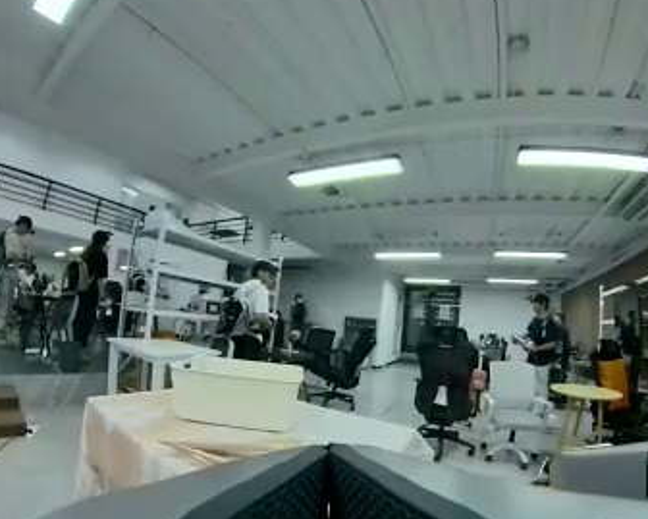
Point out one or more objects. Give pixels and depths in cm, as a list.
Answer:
- container (238,396): 67.7 cm

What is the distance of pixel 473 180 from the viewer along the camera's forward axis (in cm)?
328.7

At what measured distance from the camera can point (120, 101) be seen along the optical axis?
7.711 ft

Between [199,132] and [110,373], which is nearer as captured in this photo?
[110,373]

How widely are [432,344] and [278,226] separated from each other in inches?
133.95

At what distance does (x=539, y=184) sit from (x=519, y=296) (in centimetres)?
273.4

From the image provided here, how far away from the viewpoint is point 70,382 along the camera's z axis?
2.144 m

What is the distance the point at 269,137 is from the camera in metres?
2.998

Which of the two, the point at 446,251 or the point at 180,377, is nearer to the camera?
the point at 180,377

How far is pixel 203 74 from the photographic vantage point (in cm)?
211.9

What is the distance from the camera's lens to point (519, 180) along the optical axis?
3.052m

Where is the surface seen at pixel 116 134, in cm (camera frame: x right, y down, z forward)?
(-219.7, -140.0, 269.6)

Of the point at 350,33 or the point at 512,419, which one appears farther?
the point at 512,419

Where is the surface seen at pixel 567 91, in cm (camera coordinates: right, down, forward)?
(180.9, -132.9, 170.7)

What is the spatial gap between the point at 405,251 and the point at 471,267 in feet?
4.411

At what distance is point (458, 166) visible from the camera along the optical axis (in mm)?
3073

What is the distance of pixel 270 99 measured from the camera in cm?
241.8

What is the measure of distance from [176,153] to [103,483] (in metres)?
3.580
